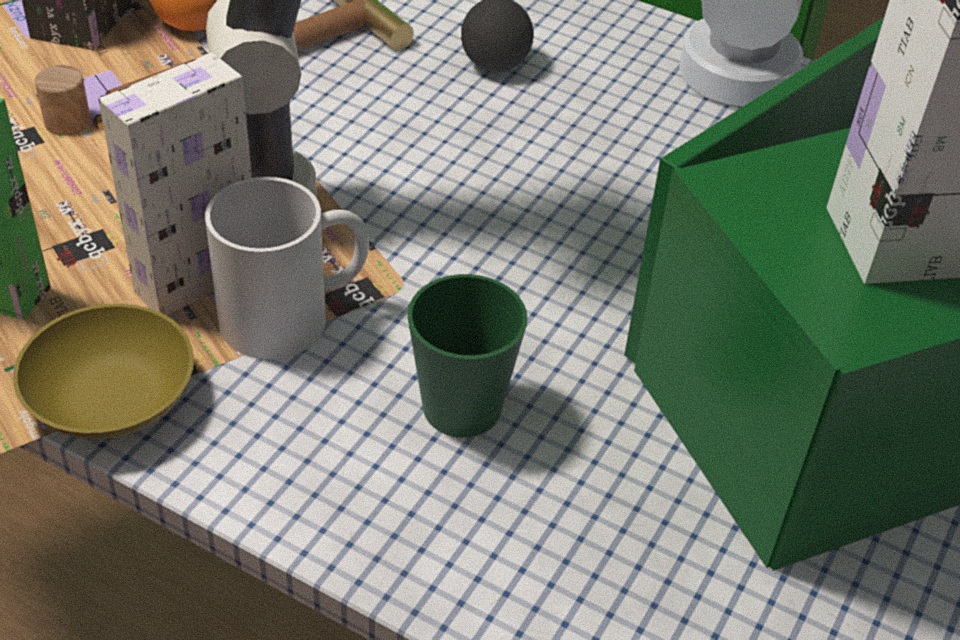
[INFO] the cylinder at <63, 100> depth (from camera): 1.106 meters
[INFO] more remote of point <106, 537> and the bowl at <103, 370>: point <106, 537>
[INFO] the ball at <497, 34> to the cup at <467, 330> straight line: 0.364 meters
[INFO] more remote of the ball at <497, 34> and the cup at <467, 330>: the ball
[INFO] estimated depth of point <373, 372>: 0.959 meters
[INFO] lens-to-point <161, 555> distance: 1.801 meters
